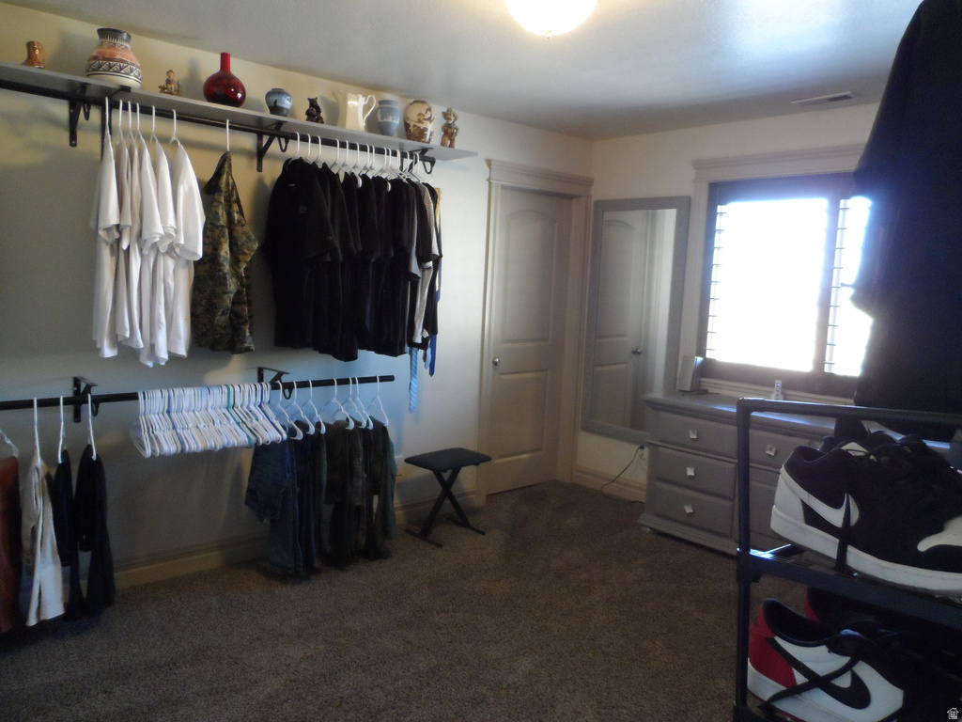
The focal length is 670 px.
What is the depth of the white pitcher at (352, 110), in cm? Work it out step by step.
Endpoints: (336, 99), (375, 99)
Actual size ~ 19.8 cm
Size in pixels = 375 - 336 = 39 px
Depth = focal length * actual size / size in pixels = 670 * 19.8 / 39 = 340.2 cm
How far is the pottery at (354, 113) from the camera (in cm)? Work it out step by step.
Endpoints: (336, 99), (375, 99)
Actual size ~ 19.8 cm
Size in pixels = 375 - 336 = 39 px
Depth = focal length * actual size / size in pixels = 670 * 19.8 / 39 = 340.2 cm
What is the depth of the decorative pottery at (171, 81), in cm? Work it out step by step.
Endpoints: (170, 69), (170, 94)
Actual size ~ 10.5 cm
Size in pixels = 94 - 69 = 25 px
Depth = focal length * actual size / size in pixels = 670 * 10.5 / 25 = 281.4 cm
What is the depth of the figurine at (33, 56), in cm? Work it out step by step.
Endpoints: (34, 40), (34, 67)
Actual size ~ 10.1 cm
Size in pixels = 67 - 40 = 27 px
Depth = focal length * actual size / size in pixels = 670 * 10.1 / 27 = 250.6 cm
